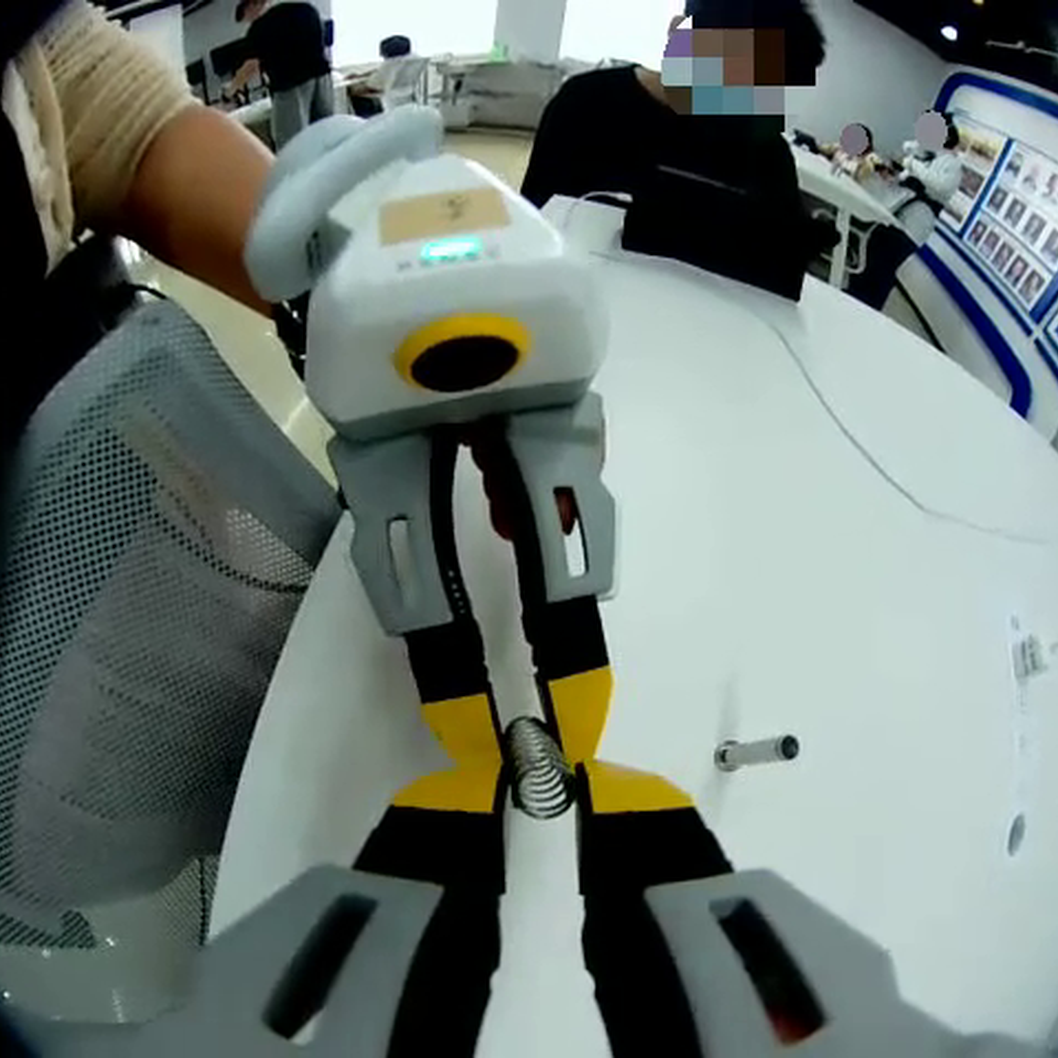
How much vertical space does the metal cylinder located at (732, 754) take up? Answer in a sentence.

It stands 5.8 cm high.

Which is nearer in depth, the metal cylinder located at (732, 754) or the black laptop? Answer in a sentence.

The closer one is the metal cylinder.

